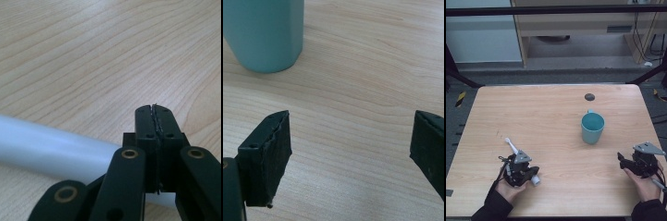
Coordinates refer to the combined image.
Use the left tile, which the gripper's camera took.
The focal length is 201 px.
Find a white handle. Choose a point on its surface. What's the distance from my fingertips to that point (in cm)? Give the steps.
Where the fingertips would meet: at (147, 123), depth ≈ 11.4 cm
White handle: at (29, 142), depth ≈ 10.8 cm
Forward = object depth − fingertip depth = 10.8 − 11.4 = -0.6 cm
Right of the fingertips ≈ -6.5 cm
Down from the fingertips ≈ 1.0 cm
Total distance = √(forward² + right² + down²) = √((-0.6)² + (-6.5)² + 1.0²) = 6.6 cm
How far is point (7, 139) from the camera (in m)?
0.11
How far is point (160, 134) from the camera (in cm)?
8.3
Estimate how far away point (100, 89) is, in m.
0.14
